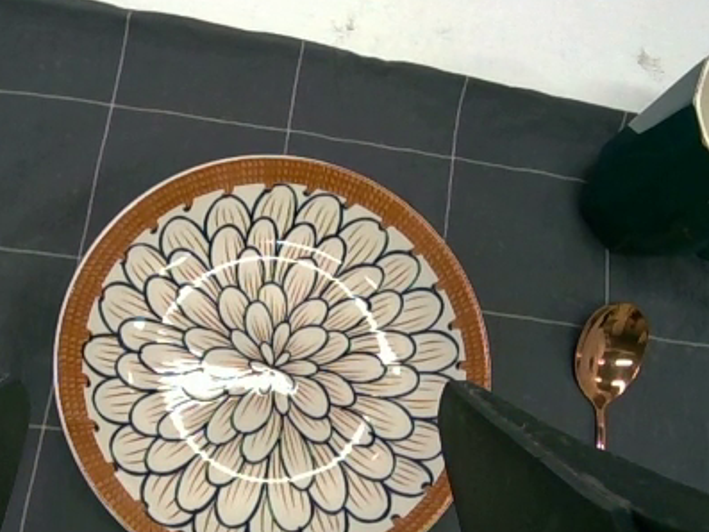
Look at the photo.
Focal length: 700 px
Input: To center the gripper on the spoon, go left or right? Use a full sentence.
Output: The spoon lies to the gripper's right.
Input: Which is nearer the gripper: the patterned plate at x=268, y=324, or the mug? Use a full sentence.
Output: From the fingertips, the nearer of the patterned plate and the mug is the patterned plate.
Input: how far is the placemat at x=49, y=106 off the gripper centerline, left or right? A rough figure will do. Use a full sentence.
Output: Measured left/right from the fingertips, the placemat sits 0.11m left.
